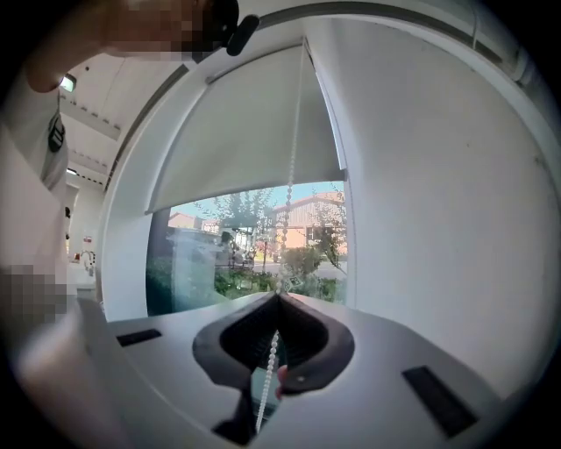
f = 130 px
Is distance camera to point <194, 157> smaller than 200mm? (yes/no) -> No
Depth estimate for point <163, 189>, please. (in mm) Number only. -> 418
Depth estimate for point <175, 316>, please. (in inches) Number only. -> 2.3
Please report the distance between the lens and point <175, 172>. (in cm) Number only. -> 40.7
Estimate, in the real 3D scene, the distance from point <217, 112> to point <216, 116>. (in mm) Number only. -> 23
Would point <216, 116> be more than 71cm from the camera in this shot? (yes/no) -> No
